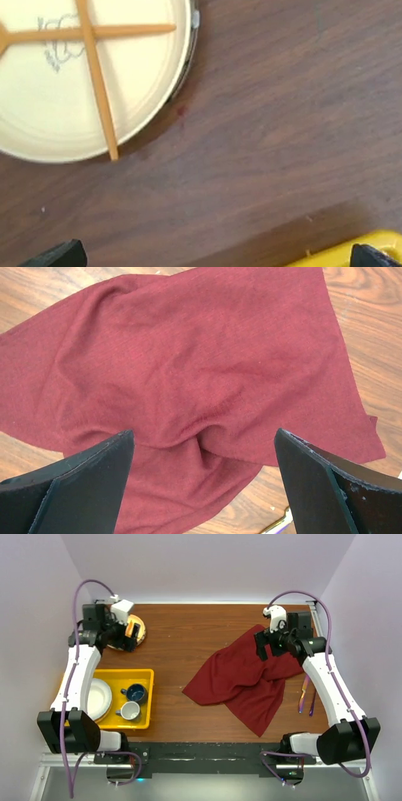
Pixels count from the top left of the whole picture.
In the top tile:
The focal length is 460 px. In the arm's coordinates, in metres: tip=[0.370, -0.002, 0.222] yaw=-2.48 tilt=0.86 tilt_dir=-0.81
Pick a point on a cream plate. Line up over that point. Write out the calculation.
Cream plate: at (9, 114)
Spot straight below the gripper: (256, 213)
Error right in the picture ≈ -0.193 m
Error up in the picture ≈ 0.076 m
Picture right, in the arm's axes = (cos(yaw), sin(yaw)) = (cos(-2.48), sin(-2.48)) = (-0.789, -0.614)
Picture up, in the arm's axes = (-sin(yaw), cos(yaw)) = (0.614, -0.789)
Move = error right × picture right + error up × picture up = -0.193 × (-0.789, -0.614) + 0.076 × (0.614, -0.789) = (0.199, 0.059) m
New position = tip + move = (0.370, -0.002) + (0.199, 0.059) = (0.569, 0.057) m
Distance to move = √(0.199² + 0.059²) = 0.208 m
Lined up already (within 0.02 m)? 0.208 ≥ 0.02, so no
